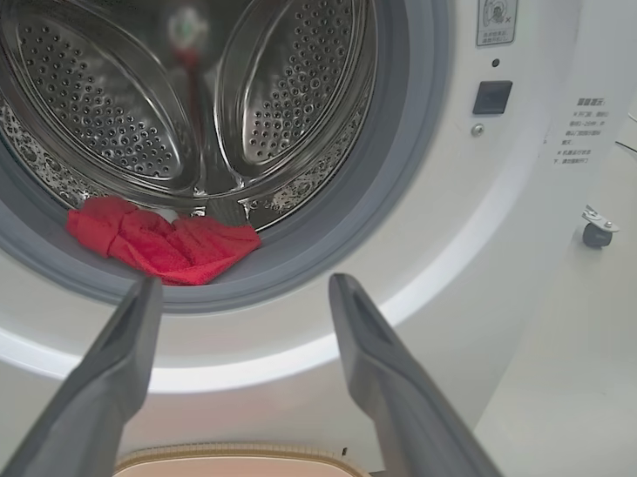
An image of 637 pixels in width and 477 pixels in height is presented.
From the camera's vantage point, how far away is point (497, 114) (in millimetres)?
293

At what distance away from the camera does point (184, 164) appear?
61.8 centimetres

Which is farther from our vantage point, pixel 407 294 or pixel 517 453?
pixel 517 453

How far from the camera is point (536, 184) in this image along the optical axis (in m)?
0.327

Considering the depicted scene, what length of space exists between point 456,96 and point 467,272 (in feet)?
0.467

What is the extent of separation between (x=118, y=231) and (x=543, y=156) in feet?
1.039

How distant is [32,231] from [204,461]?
0.875 feet

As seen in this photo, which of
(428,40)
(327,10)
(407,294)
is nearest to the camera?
(428,40)

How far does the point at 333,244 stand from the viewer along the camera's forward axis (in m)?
0.337

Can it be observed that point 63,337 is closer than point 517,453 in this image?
Yes

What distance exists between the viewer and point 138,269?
0.322 m

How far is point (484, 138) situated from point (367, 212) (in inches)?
3.54

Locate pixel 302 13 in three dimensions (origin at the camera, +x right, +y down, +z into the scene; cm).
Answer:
(-2.1, -29.4, 55.4)

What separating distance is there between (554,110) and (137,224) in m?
0.312

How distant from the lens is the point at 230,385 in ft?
1.228

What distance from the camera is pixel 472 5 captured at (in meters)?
0.257

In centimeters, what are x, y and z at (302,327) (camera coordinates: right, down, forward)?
(-1.4, 7.9, 37.7)

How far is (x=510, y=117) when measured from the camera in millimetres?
297

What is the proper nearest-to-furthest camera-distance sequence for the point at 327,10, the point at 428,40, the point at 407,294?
the point at 428,40 < the point at 407,294 < the point at 327,10

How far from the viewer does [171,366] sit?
36.6cm

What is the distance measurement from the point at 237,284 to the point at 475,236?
188 mm

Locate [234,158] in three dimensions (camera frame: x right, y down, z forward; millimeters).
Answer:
(-127, -122, 634)
